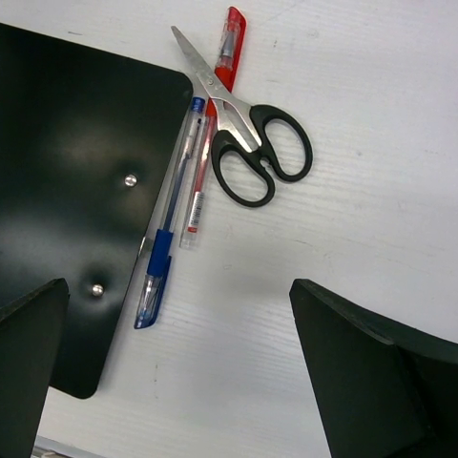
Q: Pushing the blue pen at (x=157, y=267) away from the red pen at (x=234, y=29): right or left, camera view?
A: left
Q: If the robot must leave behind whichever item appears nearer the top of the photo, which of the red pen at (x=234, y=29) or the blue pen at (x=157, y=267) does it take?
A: the blue pen
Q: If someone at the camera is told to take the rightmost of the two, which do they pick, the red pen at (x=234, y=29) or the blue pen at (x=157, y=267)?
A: the red pen
